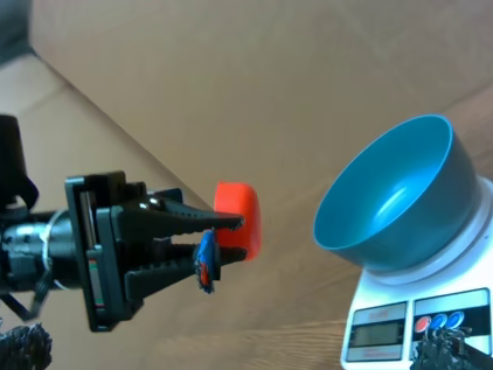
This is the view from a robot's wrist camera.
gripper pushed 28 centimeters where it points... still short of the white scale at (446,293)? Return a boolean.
False
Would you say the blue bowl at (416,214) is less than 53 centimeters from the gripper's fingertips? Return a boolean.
True
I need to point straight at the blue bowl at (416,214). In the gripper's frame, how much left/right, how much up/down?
To center the blue bowl at (416,214) on the tool axis, the gripper moves 14.2 centimeters to the right and 5.8 centimeters down.
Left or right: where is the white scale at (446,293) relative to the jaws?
Pretty sure it's right.
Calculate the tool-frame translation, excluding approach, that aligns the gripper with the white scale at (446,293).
You'd move 17.8 centimeters to the right and 12.7 centimeters down.
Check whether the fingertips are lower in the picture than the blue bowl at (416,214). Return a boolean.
True.
